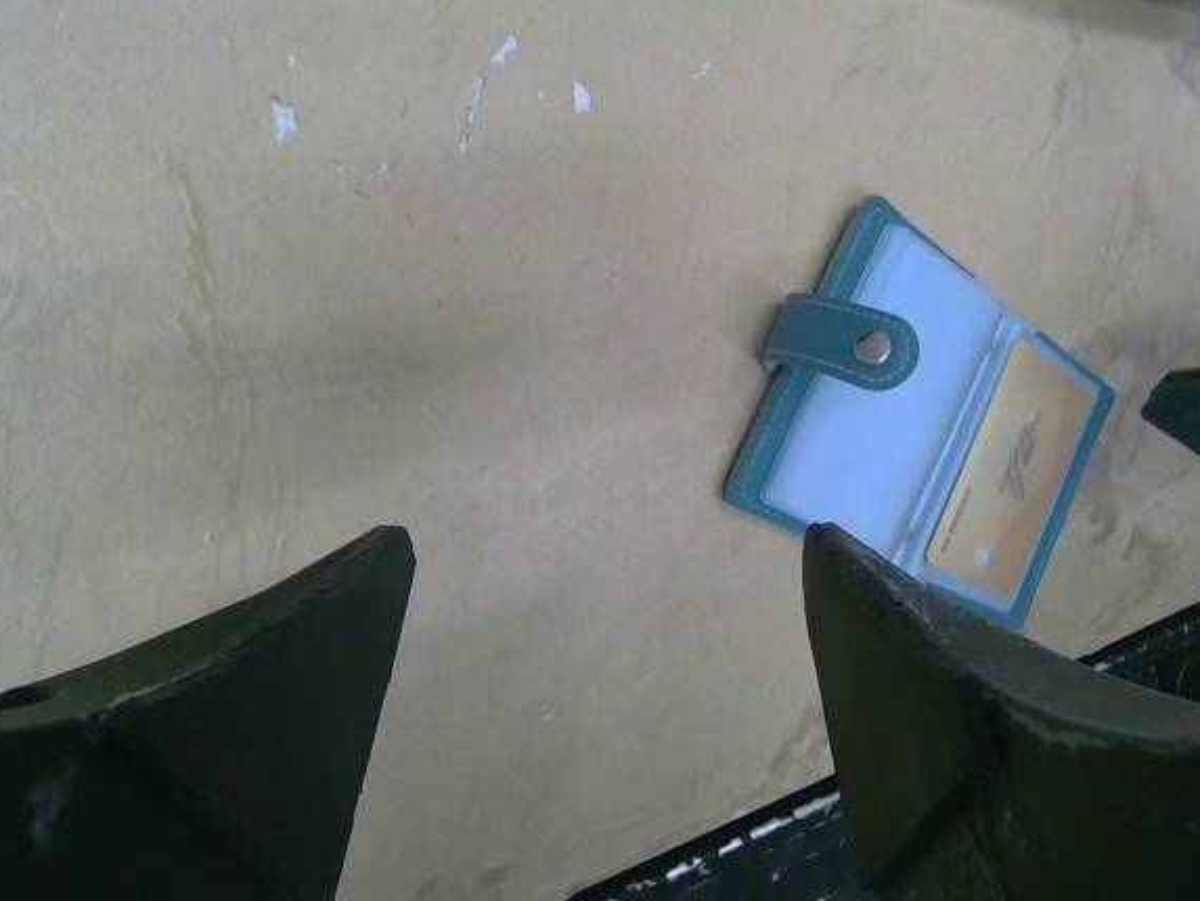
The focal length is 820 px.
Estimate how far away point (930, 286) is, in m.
0.26
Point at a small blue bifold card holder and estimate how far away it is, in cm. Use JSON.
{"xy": [924, 424], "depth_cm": 27.0}
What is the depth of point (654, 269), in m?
0.22
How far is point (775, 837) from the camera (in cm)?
28.0
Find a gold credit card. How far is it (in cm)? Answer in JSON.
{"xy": [1031, 428], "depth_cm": 30.4}
